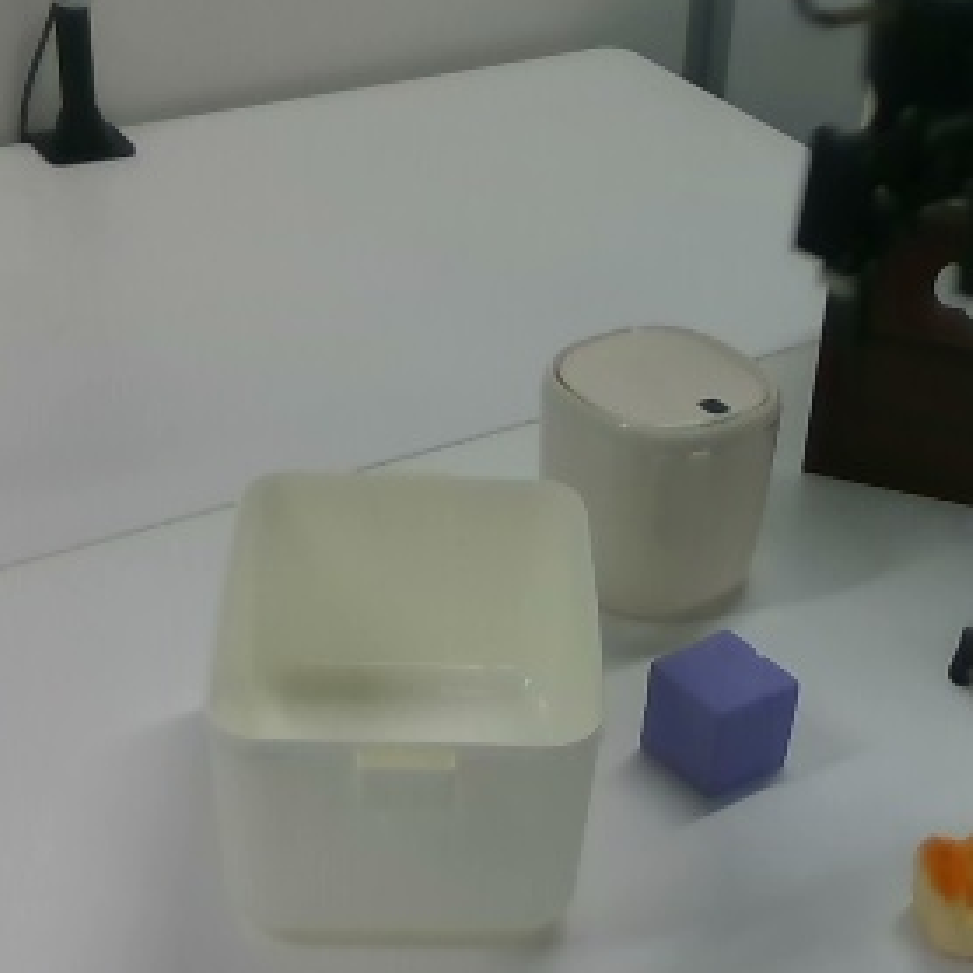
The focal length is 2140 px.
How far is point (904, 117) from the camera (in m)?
0.948
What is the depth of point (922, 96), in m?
0.937
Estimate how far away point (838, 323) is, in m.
0.987
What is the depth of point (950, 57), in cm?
92.6
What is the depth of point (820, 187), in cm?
94.9
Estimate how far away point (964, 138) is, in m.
0.980
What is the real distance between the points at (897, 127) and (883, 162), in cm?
1.7
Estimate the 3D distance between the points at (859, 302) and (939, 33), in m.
0.128
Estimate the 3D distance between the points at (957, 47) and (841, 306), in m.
0.129
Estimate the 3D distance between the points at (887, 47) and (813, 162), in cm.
5.9
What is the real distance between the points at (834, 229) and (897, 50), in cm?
8.2
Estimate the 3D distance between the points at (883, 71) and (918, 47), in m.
0.023
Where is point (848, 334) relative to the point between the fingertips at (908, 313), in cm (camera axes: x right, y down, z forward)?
-3.2, 1.4, -3.7
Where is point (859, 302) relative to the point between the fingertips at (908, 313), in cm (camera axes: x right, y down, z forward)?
-2.8, 0.1, -4.7
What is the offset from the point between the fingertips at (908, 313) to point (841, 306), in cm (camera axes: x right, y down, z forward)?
-3.6, 0.3, -4.8
